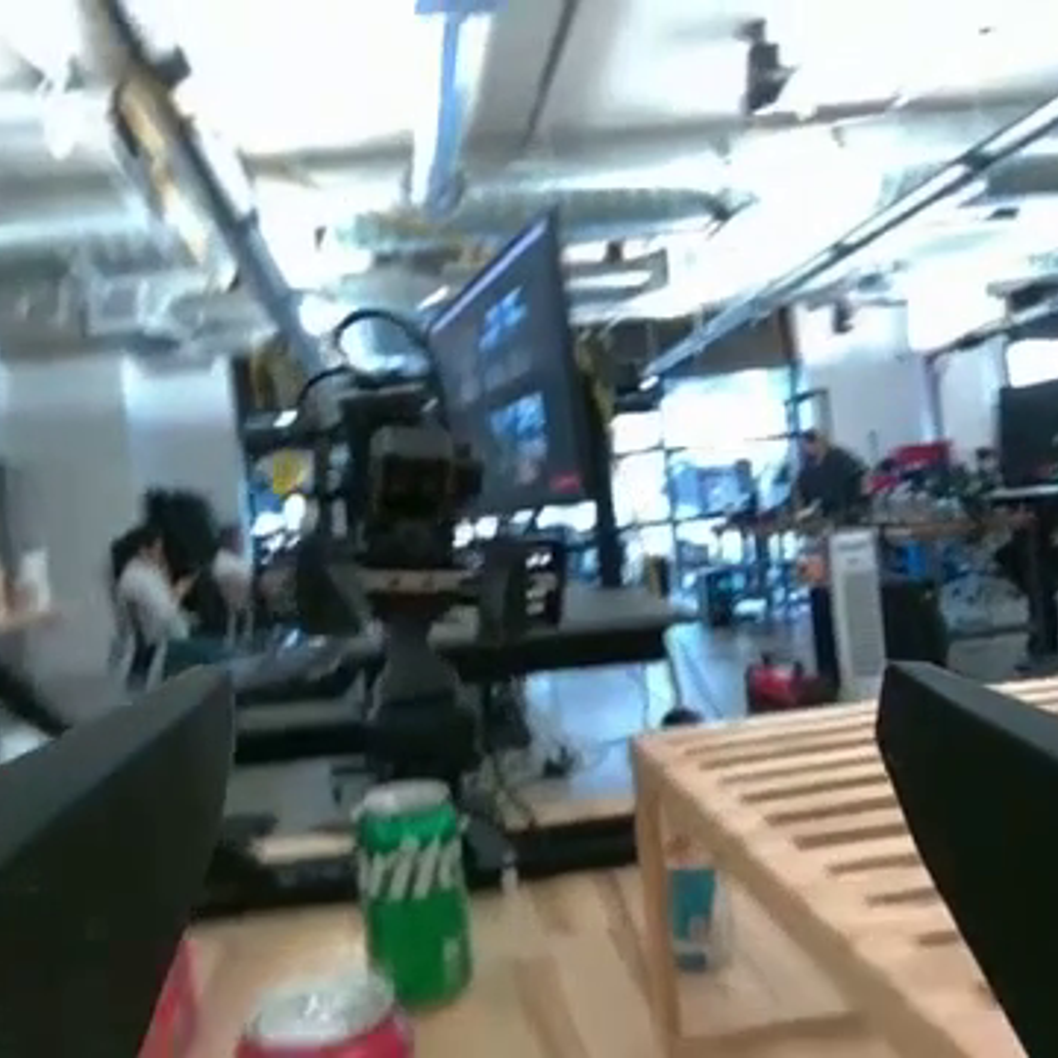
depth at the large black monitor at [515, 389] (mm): 1377
